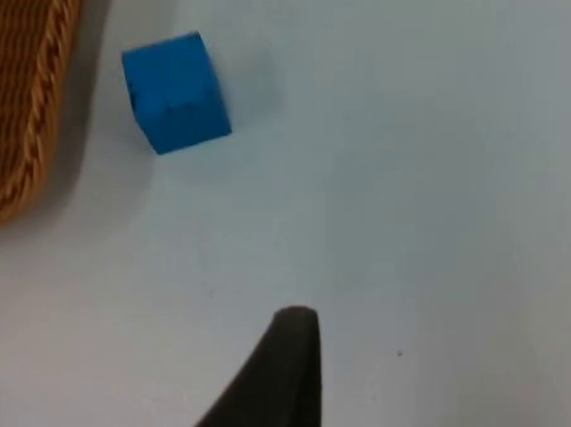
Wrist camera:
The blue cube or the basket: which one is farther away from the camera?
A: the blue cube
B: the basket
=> B
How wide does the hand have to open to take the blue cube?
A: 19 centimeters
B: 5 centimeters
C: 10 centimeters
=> B
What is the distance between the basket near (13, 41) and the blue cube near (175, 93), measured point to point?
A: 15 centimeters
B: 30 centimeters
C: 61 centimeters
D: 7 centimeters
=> A
